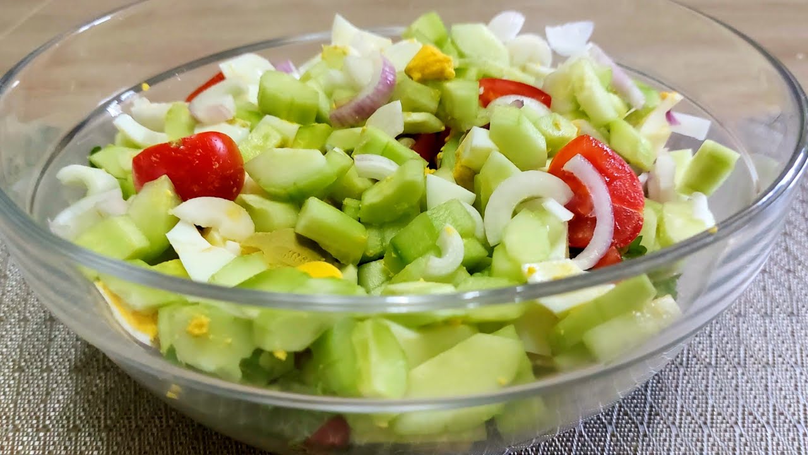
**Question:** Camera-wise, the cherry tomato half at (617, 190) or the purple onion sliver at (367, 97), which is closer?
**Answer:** The cherry tomato half.

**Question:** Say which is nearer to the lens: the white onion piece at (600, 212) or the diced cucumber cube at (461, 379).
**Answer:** The diced cucumber cube.

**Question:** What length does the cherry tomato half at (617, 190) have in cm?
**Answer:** 3 cm.

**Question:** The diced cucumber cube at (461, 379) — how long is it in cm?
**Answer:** 3 cm.

